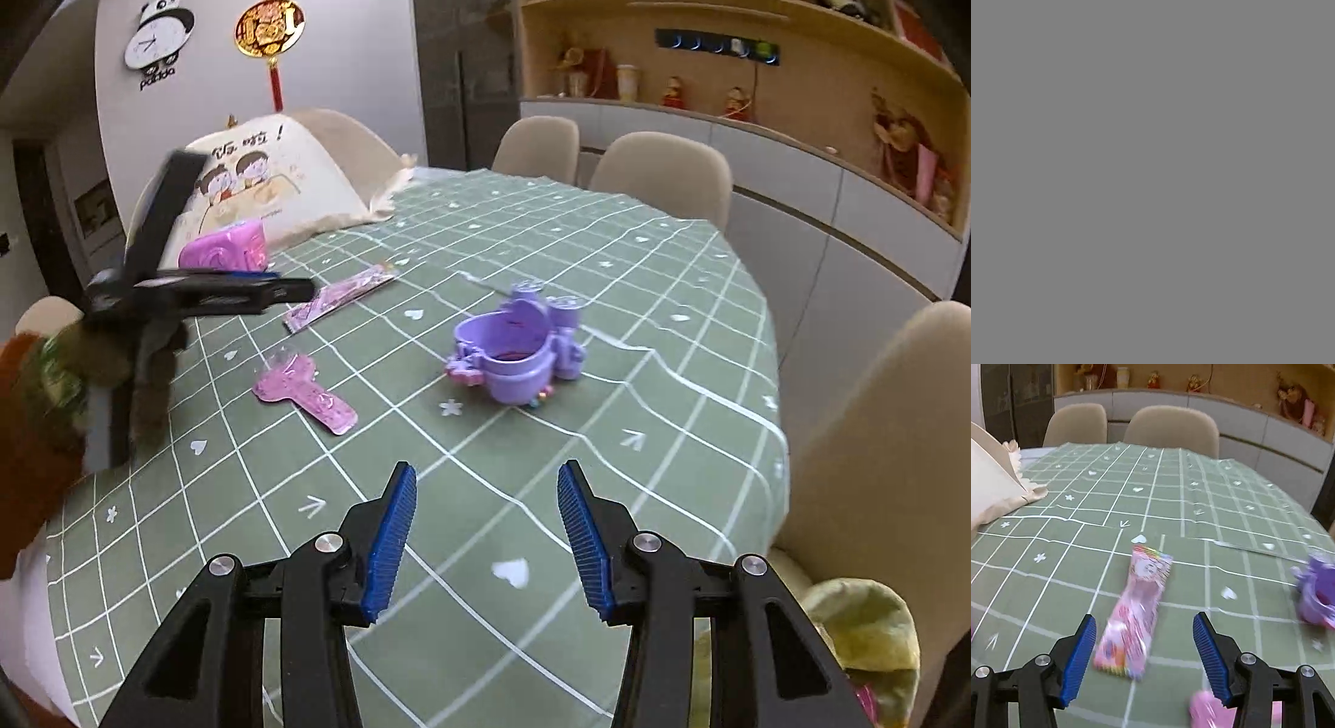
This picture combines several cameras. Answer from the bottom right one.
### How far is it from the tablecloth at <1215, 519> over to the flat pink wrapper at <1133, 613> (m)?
About 0.186m.

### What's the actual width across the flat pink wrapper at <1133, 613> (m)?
Roughly 0.034m.

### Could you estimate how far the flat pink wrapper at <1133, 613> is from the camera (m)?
It's about 0.157m away.

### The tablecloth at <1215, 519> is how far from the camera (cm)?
The camera is 27.4cm from the tablecloth at <1215, 519>.

